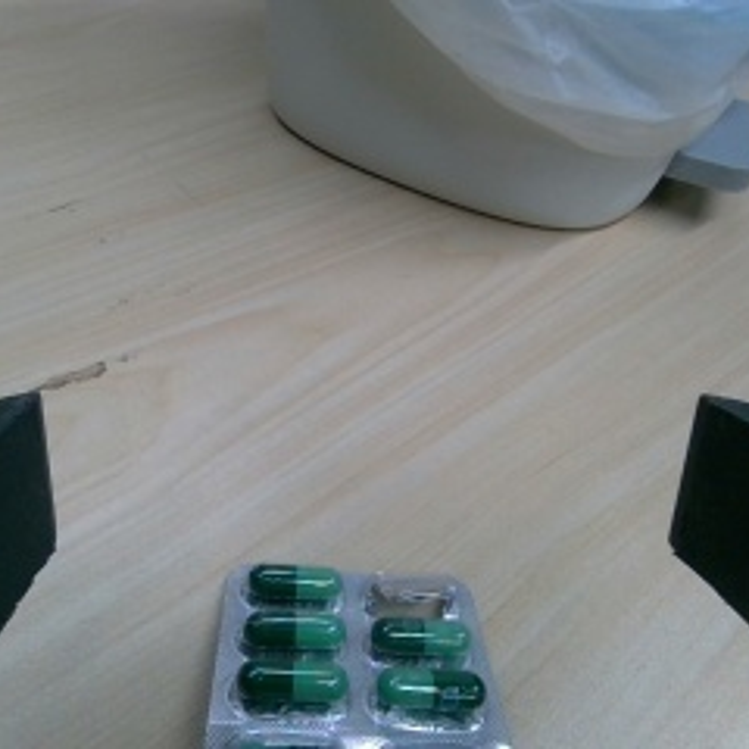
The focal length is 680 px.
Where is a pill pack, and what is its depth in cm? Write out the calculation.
Location: (351, 647)
Endpoints: (216, 656), (485, 656)
Span in the image = 485 - 216 = 269 px
Actual span ≈ 5.7 cm
Depth = focal length × actual span / span in the image = 680 × 5.7 / 269 = 14.4 cm
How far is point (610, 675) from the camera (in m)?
0.154
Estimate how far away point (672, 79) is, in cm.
20.4
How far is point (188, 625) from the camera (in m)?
0.153
